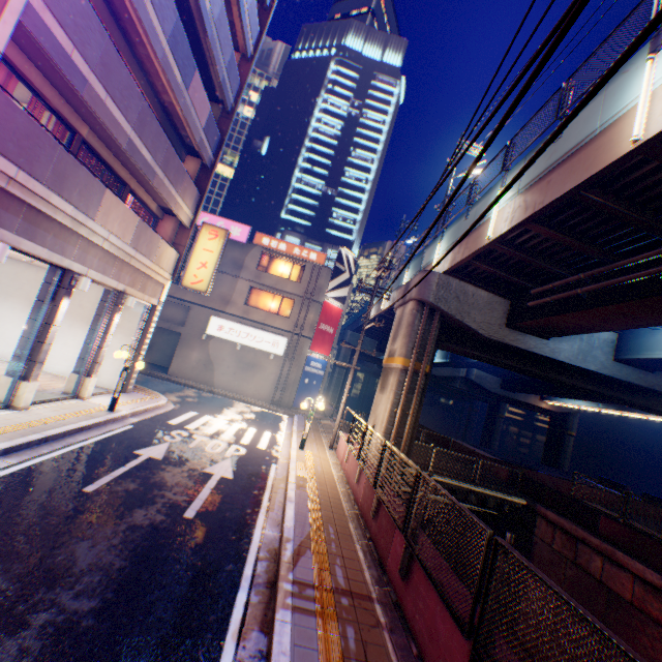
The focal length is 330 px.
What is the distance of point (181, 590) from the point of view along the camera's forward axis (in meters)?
4.91

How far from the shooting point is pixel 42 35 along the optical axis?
682 cm

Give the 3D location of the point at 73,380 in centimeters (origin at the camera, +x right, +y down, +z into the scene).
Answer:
(-952, 182, 1226)

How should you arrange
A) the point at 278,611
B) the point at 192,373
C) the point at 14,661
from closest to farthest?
the point at 14,661, the point at 278,611, the point at 192,373

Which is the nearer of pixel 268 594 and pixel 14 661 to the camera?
pixel 14 661

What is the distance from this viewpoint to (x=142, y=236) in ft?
40.7

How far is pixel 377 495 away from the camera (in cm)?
806

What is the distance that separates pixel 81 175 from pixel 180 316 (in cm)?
1803

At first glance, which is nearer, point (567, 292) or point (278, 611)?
point (278, 611)

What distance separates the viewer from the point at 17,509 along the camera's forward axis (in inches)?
221

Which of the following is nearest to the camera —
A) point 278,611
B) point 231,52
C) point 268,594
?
point 278,611

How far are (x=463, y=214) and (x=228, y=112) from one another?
1265 cm

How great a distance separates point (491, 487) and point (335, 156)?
56711 mm

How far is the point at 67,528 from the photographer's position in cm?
551

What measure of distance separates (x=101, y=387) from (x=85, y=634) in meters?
13.4

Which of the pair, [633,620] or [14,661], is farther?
[633,620]

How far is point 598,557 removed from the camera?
42.5 feet

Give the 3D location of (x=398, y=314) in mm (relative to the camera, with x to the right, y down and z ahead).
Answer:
(3579, -847, 17484)

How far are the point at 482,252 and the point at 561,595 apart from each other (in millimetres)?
12114

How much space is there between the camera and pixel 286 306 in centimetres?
2700

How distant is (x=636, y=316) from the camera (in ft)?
33.7

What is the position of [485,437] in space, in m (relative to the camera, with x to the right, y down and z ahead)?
(27.13, 18.60, 58.06)

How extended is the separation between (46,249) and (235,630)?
9687 mm
